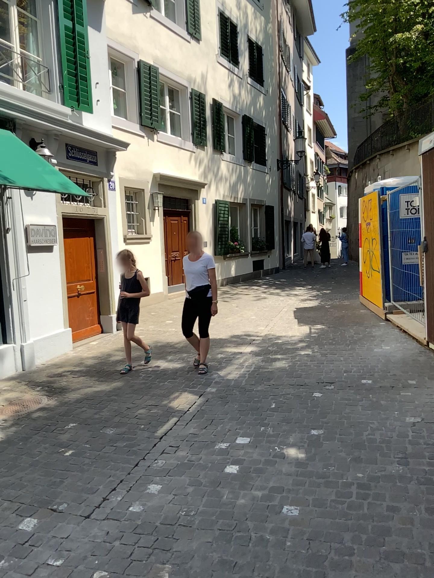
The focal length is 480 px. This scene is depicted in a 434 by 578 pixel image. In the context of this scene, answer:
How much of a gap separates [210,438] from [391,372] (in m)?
2.24

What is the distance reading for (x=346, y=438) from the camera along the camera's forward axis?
11.7ft

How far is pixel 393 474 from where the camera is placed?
299cm

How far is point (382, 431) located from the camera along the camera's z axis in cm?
362

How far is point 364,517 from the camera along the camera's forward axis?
102 inches

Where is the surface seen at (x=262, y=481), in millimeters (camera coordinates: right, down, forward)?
(280, 1226, 3047)

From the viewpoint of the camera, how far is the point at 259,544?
8.00 feet

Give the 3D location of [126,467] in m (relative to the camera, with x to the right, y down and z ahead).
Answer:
(-0.63, 1.25, 3.35)

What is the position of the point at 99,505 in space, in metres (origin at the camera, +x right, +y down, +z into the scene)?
(-0.71, 1.31, 2.89)

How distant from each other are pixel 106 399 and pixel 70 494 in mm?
1684

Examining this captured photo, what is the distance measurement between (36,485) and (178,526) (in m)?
1.09

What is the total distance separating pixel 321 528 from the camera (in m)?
2.52

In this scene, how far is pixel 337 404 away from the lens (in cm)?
426

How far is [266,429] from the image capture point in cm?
385

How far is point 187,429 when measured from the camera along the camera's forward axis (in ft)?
13.0
